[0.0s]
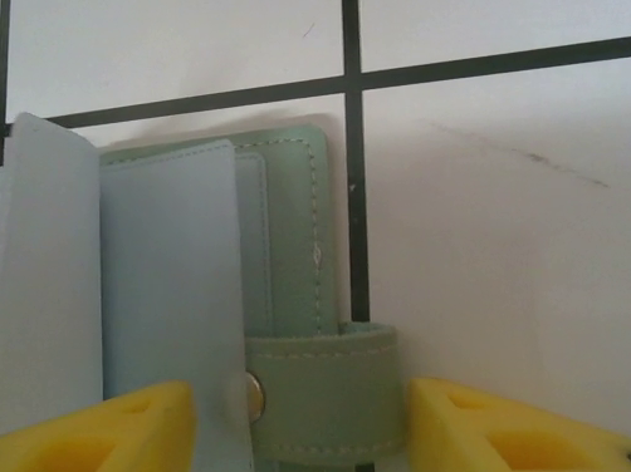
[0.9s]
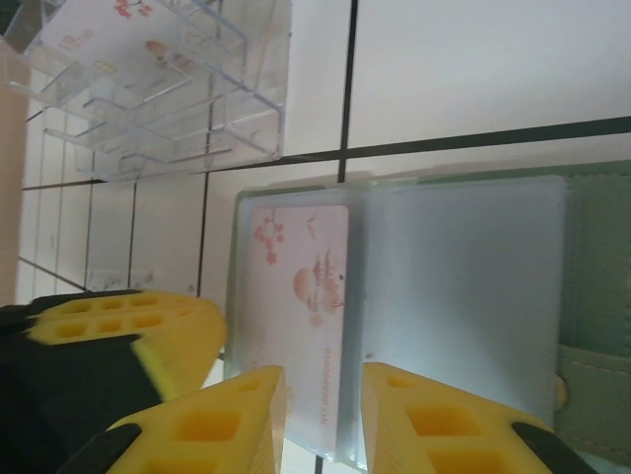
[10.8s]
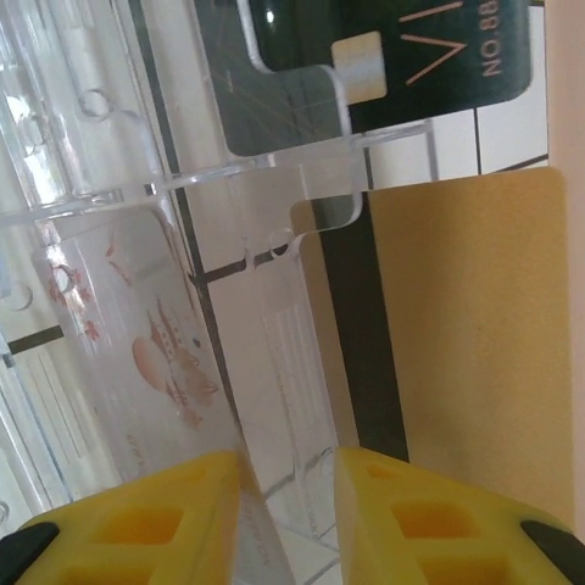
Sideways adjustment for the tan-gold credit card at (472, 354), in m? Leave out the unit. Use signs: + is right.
0.038
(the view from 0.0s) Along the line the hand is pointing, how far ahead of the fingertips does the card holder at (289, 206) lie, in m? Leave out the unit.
0.027
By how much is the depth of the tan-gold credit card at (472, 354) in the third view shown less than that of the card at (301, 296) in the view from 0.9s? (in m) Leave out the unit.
0.057
